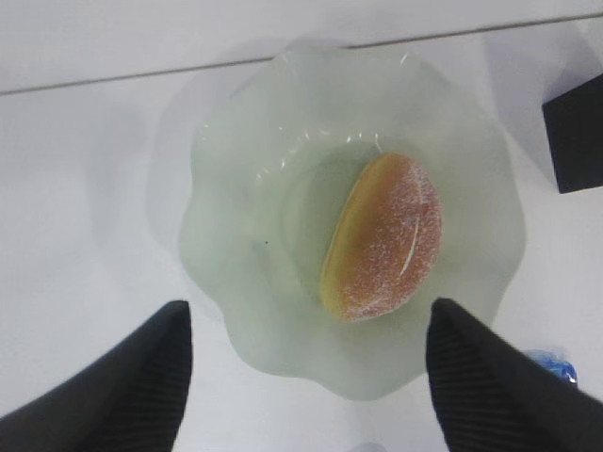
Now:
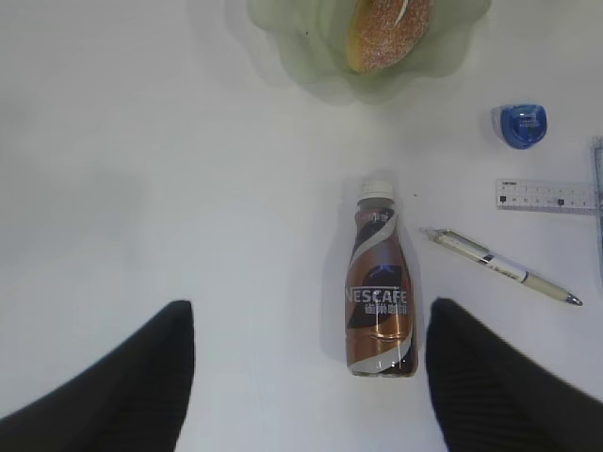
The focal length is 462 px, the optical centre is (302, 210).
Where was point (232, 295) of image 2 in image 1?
out of view
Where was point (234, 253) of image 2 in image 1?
out of view
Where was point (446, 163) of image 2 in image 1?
hidden
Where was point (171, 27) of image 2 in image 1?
[61, 227]
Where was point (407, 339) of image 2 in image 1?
out of view
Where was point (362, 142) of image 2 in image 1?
[338, 404]
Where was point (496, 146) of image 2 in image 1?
hidden
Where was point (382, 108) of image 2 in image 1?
[365, 354]
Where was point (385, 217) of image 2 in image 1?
out of view
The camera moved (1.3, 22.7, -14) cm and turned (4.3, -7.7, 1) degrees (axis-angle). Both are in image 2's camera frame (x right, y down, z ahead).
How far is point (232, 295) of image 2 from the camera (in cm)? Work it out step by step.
Same point in image 1: out of view, so can't triangulate
Depth: about 43.2 cm
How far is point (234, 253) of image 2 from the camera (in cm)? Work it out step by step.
Same point in image 1: out of view, so can't triangulate
Depth: about 43.8 cm
